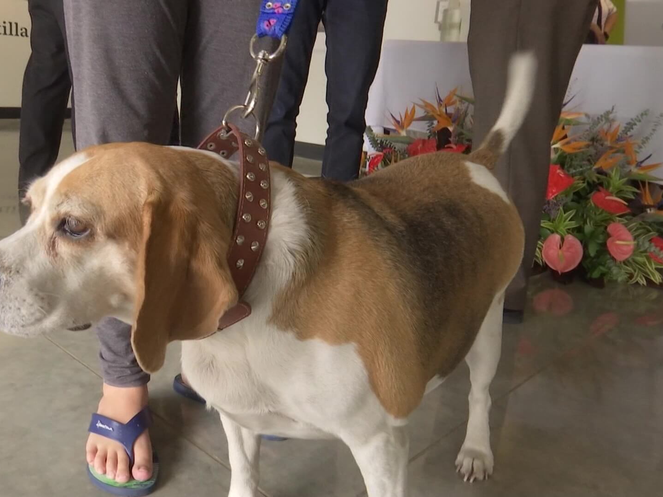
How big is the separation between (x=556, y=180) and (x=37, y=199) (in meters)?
2.18

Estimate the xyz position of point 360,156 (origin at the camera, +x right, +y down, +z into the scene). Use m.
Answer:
(0.12, -0.37, 2.53)

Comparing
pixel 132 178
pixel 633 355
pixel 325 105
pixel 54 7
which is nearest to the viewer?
pixel 132 178

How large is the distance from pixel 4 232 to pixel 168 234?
89.5 inches

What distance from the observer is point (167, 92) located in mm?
1266

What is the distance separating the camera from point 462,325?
47.2 inches

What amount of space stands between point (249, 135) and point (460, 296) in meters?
0.56

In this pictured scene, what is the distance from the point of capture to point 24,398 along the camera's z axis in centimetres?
151

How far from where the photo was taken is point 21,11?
6.85 metres

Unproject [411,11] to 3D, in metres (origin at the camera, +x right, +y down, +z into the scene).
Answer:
(0.66, -1.95, 5.15)

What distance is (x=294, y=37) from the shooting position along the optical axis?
2340mm

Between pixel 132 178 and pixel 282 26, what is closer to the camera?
pixel 132 178

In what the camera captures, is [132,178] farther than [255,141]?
No

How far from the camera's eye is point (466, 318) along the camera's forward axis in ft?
3.96

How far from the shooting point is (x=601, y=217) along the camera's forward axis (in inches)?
107

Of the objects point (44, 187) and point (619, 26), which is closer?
point (44, 187)

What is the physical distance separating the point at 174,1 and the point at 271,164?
44cm

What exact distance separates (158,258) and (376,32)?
5.47ft

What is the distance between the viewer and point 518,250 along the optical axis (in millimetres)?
1386

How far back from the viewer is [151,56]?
46.8 inches

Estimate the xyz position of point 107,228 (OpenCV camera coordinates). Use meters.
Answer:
(-0.30, -0.03, 0.81)

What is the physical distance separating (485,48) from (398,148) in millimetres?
1131

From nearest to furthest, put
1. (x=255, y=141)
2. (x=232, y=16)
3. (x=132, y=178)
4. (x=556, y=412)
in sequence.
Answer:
(x=132, y=178) → (x=255, y=141) → (x=232, y=16) → (x=556, y=412)
